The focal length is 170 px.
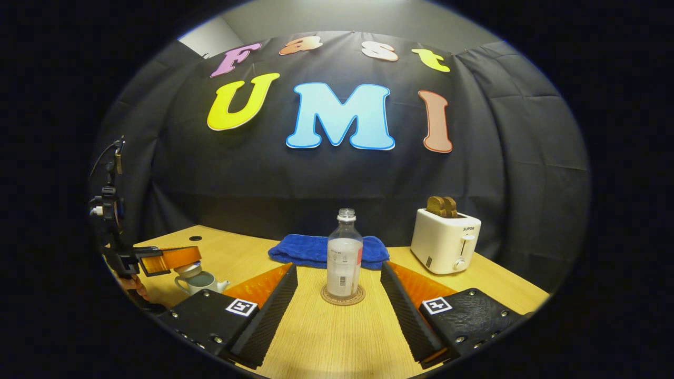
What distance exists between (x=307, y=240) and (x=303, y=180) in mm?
210

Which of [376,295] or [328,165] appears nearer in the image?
[376,295]

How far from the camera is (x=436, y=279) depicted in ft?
0.936

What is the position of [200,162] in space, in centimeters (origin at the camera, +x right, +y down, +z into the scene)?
(-56.2, -14.7, 48.6)

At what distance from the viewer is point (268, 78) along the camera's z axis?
0.472m

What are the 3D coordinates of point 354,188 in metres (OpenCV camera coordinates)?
(0.045, -0.019, 0.506)

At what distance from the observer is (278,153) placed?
48.8 cm

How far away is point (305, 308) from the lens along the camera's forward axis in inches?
8.40

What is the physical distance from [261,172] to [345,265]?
1.383 ft

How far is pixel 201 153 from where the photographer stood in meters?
0.482

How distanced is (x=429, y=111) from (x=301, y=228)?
26.70 inches

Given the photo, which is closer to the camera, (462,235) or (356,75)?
(462,235)

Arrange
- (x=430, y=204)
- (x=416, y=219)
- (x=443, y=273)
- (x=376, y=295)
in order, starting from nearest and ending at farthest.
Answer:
(x=376, y=295) → (x=443, y=273) → (x=430, y=204) → (x=416, y=219)

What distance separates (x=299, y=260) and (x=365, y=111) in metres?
0.547

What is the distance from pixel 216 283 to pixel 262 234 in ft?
1.231

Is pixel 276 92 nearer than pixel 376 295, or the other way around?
pixel 376 295

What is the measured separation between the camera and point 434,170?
510 millimetres

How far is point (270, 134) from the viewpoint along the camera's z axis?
0.483m

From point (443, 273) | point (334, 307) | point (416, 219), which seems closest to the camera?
point (334, 307)

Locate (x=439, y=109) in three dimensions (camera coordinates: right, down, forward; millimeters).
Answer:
(406, -390, 494)

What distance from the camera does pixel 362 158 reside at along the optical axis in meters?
0.496

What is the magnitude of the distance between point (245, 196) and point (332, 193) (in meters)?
0.299

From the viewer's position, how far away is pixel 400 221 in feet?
1.713
